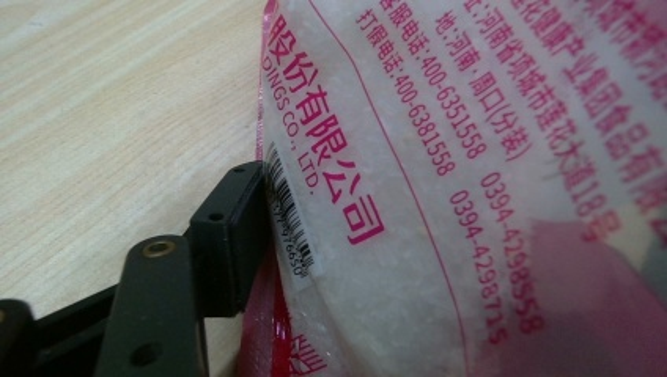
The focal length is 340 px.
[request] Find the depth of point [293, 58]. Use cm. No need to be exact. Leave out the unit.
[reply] 7
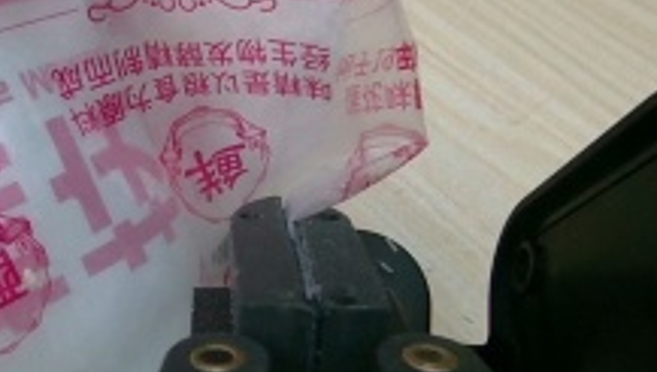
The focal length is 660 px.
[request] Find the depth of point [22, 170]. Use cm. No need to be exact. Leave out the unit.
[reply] 12
